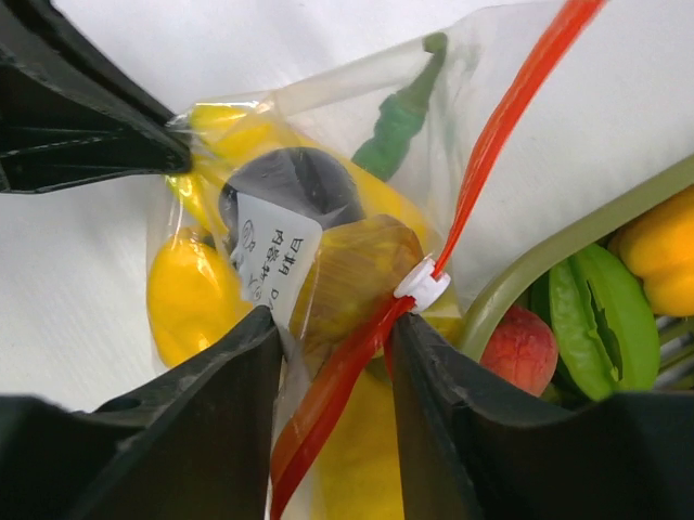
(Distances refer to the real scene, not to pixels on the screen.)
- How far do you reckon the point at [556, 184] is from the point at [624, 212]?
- 172 mm
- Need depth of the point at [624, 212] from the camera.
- 167 mm
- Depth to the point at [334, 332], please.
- 138 mm
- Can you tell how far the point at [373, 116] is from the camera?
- 324 mm
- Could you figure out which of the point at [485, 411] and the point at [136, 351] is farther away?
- The point at [136, 351]
